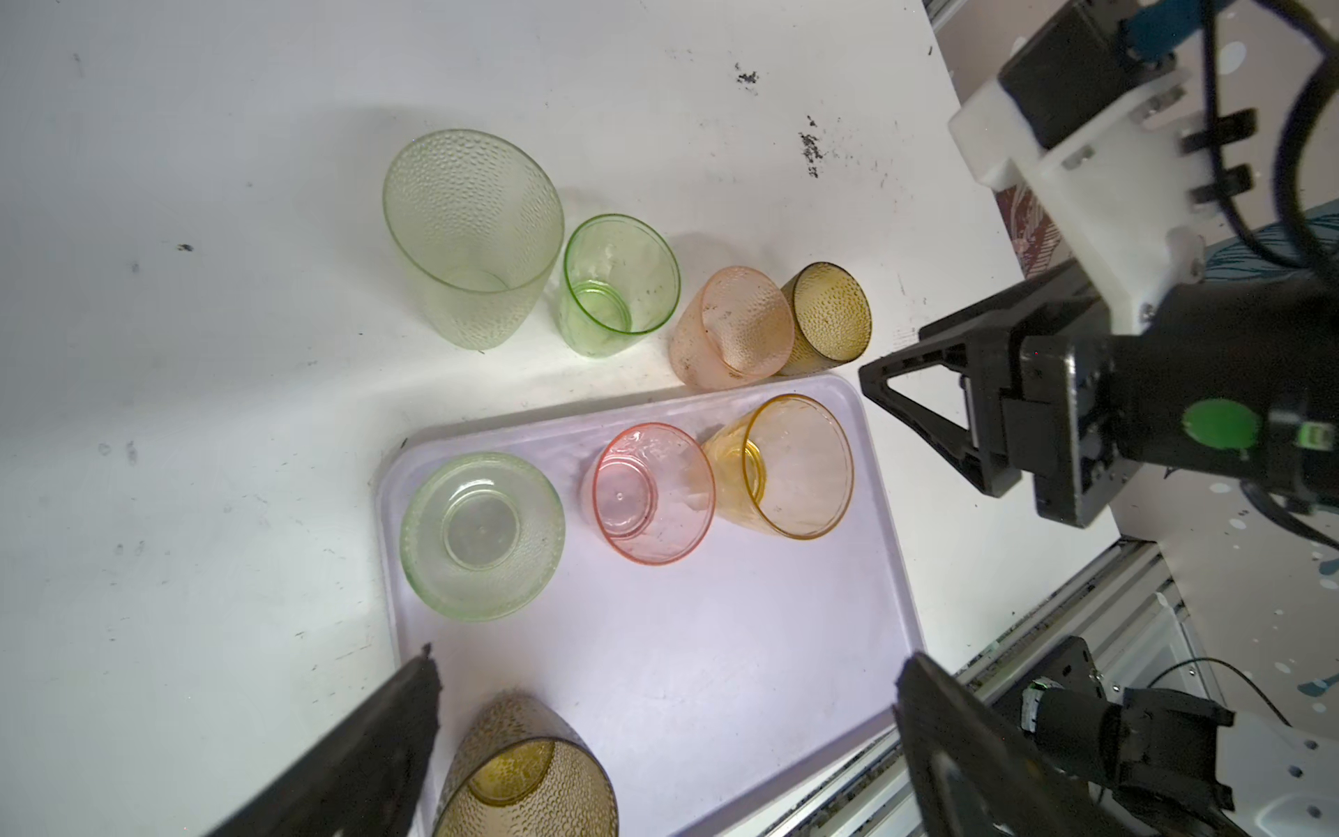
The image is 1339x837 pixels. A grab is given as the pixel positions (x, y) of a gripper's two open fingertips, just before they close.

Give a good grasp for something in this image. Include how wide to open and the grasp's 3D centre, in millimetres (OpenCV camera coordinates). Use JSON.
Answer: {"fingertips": [[515, 442], [520, 622]], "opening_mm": 90, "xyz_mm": [-82, 62, 257]}

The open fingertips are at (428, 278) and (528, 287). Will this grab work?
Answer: No

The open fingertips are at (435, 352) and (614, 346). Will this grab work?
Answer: No

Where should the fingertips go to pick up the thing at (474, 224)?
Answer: [[380, 233], [563, 261]]

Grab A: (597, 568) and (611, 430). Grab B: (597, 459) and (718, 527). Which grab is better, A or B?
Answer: A

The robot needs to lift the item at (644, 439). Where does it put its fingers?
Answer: [[607, 432], [625, 569]]

